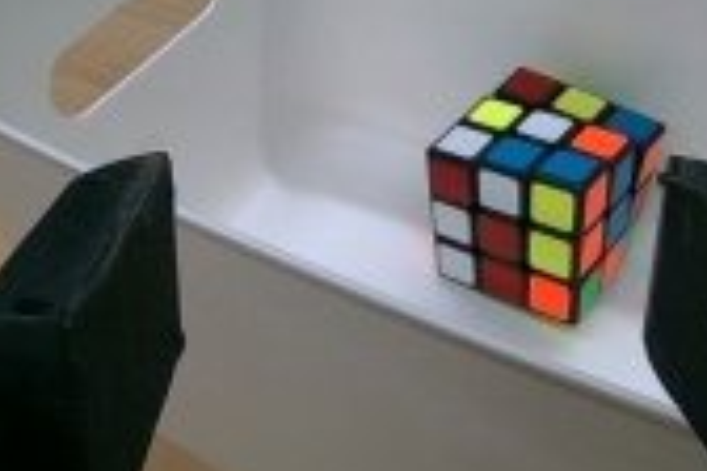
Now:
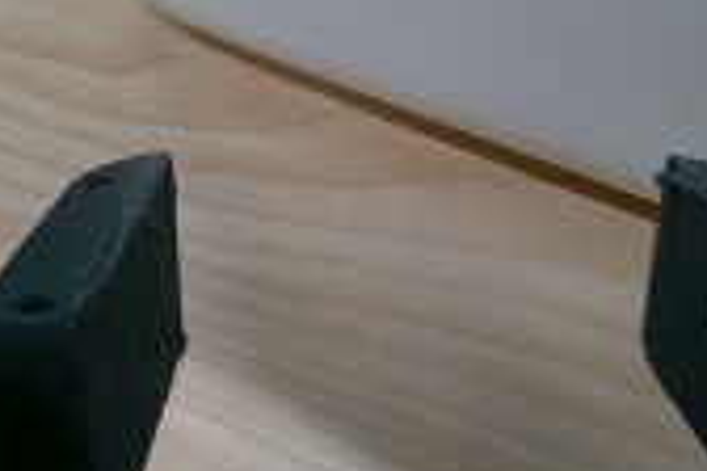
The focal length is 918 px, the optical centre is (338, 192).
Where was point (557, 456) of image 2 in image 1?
out of view
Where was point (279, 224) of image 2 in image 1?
out of view
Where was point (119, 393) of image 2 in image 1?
on the gripper
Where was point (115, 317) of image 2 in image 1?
on the gripper
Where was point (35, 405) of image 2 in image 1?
on the gripper
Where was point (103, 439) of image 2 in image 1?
on the gripper
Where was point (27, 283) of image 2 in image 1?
on the gripper
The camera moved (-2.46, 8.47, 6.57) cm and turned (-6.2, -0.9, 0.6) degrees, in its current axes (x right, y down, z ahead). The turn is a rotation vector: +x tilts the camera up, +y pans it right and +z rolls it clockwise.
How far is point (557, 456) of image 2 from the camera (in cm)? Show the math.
Match in image 1: out of view, so can't triangulate
Estimated depth ≈ 17.1 cm
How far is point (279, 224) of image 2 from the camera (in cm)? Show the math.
Match in image 1: out of view, so can't triangulate
Estimated depth ≈ 21.3 cm
